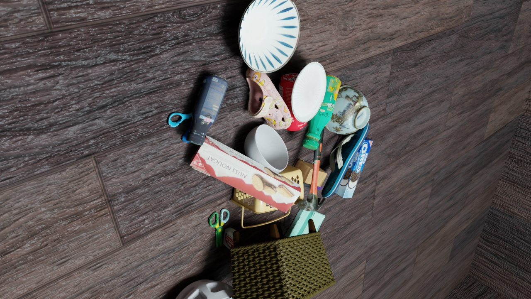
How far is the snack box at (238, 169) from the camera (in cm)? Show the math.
Edge pixels: (197, 150), (295, 202)
True span across the line of sight: about 27.0 cm
Span in pixels = sqrt((295 - 197)^2 + (202 - 150)^2) = 111 px
Focal length: about 380 px
Distance from the camera = focal length * true span / span in pixels = 380 * 27.0 / 111 = 92.4 cm
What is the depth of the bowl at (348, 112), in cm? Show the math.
Edge pixels: (353, 88), (336, 133)
True span across the line of sight: about 15.3 cm
Span in pixels = sqrt((353 - 336)^2 + (133 - 88)^2) = 48 px
Distance from the camera = focal length * true span / span in pixels = 380 * 15.3 / 48 = 121.1 cm
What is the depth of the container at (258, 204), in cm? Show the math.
Edge pixels: (233, 203), (302, 172)
True span across the line of sight: about 21.2 cm
Span in pixels = sqrt((302 - 233)^2 + (203 - 172)^2) = 76 px
Distance from the camera = focal length * true span / span in pixels = 380 * 21.2 / 76 = 106.0 cm
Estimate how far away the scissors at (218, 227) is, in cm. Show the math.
Edge pixels: (226, 209), (216, 247)
True span across the line of sight: about 11.2 cm
Span in pixels = sqrt((226 - 216)^2 + (247 - 209)^2) = 39 px
Distance from the camera = focal length * true span / span in pixels = 380 * 11.2 / 39 = 109.1 cm
